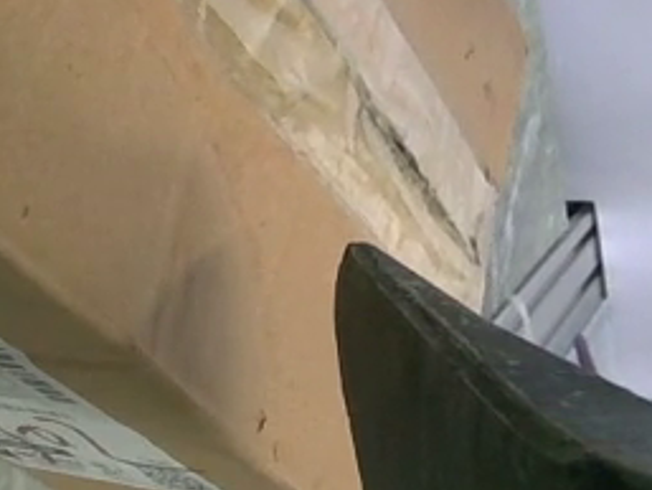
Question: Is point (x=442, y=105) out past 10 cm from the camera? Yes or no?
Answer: yes

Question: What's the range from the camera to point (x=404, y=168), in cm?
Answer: 23.4 cm

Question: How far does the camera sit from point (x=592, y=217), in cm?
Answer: 74.8 cm

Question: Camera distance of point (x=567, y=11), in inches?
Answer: 27.5 in

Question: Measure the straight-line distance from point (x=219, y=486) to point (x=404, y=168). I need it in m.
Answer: 0.082 m

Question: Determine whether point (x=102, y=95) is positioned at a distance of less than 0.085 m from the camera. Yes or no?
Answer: no

